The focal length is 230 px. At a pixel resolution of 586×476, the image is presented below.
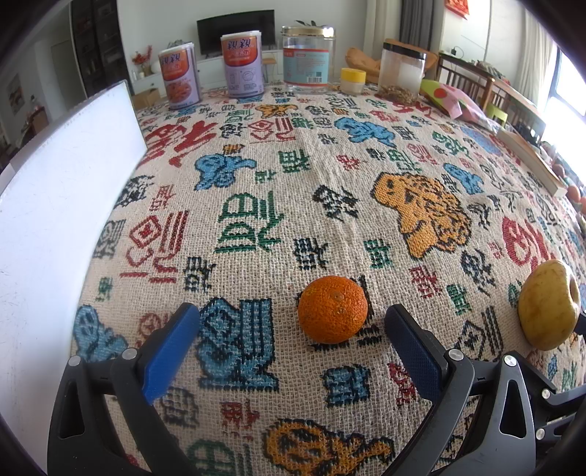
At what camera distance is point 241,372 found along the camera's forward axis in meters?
0.095

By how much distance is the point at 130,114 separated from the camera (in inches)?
6.93

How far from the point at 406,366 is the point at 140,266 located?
0.166m

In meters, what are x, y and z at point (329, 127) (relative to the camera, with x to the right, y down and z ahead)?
(0.046, -0.135, 0.239)

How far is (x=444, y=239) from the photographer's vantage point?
0.140 meters

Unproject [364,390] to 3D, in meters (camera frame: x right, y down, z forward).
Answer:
(0.036, 0.070, 0.087)

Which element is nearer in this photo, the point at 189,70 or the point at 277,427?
the point at 277,427

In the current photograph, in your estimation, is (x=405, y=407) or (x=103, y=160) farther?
(x=103, y=160)

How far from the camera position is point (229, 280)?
0.408ft

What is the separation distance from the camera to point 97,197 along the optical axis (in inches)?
5.53

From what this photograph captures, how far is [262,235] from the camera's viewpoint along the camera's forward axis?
0.144 m

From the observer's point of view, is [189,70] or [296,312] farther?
[189,70]

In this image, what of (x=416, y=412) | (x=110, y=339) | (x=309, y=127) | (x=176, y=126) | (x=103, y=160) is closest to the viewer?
(x=416, y=412)

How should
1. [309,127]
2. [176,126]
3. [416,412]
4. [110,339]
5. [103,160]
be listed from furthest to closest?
[176,126] → [309,127] → [103,160] → [110,339] → [416,412]

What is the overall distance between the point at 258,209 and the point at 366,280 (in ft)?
0.286

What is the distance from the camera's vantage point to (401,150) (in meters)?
0.212

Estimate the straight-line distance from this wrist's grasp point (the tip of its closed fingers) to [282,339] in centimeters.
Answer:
2.9

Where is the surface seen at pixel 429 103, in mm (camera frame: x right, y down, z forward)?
(300, -300, 351)

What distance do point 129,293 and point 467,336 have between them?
0.214 m

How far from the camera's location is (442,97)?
0.983ft

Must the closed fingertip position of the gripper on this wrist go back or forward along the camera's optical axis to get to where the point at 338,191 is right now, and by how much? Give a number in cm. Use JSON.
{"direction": "forward", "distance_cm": 3.8}

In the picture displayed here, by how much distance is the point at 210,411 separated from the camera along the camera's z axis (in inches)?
3.19

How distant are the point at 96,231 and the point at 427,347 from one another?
0.233 meters

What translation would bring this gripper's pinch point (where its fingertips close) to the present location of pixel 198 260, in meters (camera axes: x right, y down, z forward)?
(-0.057, -0.024, 0.002)

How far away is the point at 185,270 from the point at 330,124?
227 millimetres

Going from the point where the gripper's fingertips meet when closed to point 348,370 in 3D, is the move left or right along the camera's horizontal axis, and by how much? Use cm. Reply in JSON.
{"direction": "right", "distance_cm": 2.9}

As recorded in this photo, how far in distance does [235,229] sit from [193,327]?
0.072 m
